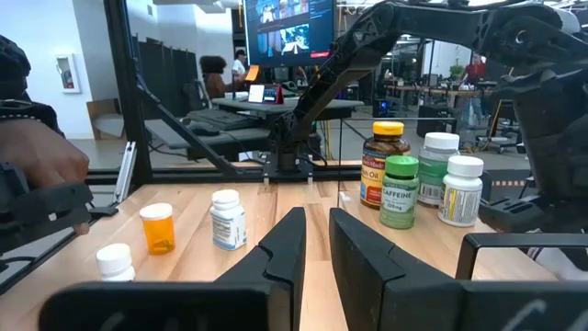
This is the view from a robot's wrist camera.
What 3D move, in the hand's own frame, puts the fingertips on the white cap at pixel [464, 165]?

22.4 centimeters to the right, then 8.5 centimeters down, then 28.3 centimeters forward.

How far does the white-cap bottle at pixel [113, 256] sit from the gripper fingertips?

Around 31.1 centimeters.

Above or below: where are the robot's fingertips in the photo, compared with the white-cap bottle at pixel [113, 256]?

Above.

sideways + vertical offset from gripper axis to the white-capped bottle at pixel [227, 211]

10.6 centimeters to the left, then 16.0 centimeters down.

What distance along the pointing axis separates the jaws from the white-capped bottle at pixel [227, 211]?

Around 29.0 centimeters.

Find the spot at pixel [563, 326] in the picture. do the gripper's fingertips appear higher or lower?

Higher.

